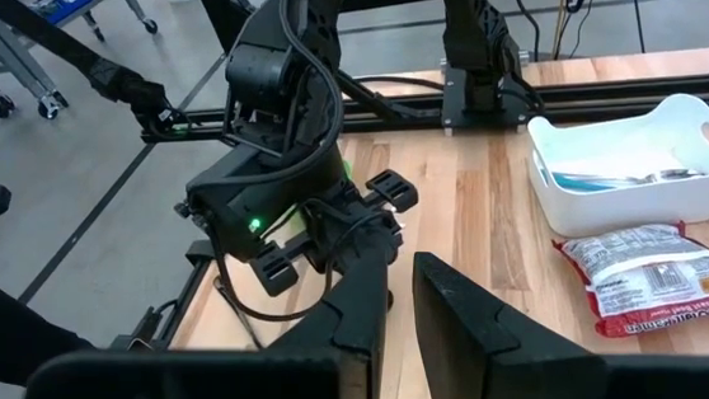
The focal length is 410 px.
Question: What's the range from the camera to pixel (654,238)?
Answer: About 40.6 cm

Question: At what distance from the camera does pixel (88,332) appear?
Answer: About 159.4 cm

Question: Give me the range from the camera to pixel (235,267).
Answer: About 54.9 cm

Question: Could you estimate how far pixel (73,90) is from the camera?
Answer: About 327.9 cm

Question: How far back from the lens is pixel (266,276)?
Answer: About 38.0 cm

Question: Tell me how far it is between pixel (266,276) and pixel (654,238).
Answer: About 38.8 cm

